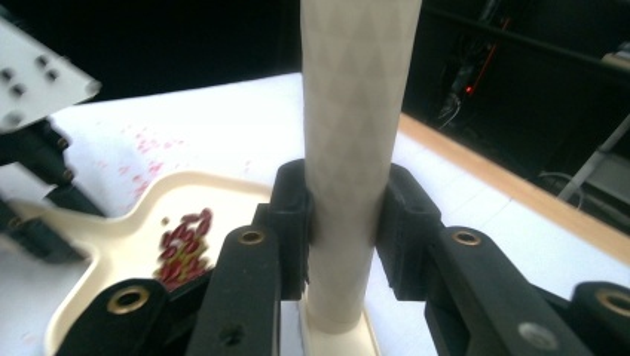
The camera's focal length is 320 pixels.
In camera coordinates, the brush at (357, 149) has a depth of seventy-six millimetres.
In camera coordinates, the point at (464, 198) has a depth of three hundred sixty-one millimetres.
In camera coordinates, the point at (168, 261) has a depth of two hundred thirty-four millimetres.
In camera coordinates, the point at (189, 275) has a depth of two hundred twenty-nine millimetres.
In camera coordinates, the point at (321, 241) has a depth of ninety-six millimetres.
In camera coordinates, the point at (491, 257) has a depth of sixty-four millimetres.
